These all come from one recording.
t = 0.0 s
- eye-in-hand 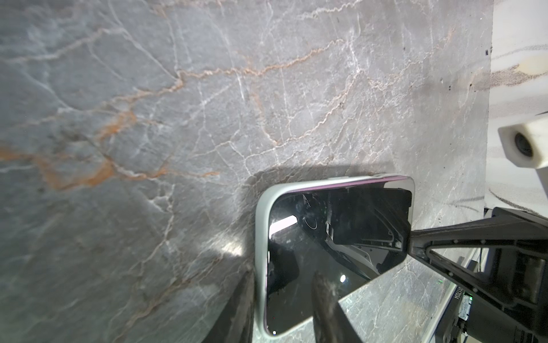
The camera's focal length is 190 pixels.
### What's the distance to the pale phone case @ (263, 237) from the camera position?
9.0 cm

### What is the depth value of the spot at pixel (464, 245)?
15.0 cm

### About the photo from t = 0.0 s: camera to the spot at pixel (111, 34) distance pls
6.2 cm

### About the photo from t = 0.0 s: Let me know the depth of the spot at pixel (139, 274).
7.1 cm

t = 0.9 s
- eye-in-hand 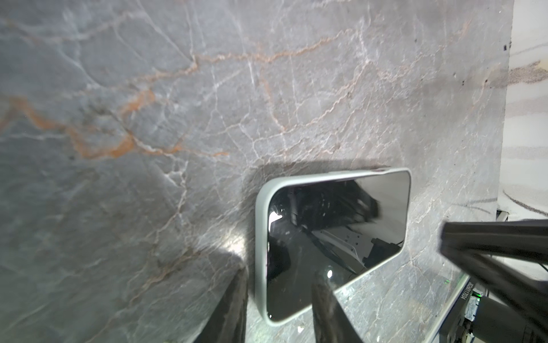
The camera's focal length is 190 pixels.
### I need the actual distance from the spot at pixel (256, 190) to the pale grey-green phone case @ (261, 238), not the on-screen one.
2.2 cm

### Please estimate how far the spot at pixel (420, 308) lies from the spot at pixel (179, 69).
33.0 cm

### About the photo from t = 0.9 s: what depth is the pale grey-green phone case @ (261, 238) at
9.3 cm

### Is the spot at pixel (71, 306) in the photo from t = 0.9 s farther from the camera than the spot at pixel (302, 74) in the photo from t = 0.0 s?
No

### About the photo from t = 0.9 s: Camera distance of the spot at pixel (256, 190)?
10.0 cm

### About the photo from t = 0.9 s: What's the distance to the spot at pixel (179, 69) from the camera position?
7.6 cm

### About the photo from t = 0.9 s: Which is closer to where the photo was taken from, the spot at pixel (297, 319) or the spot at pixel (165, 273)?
The spot at pixel (165, 273)

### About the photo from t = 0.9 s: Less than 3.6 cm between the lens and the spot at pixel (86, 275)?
No

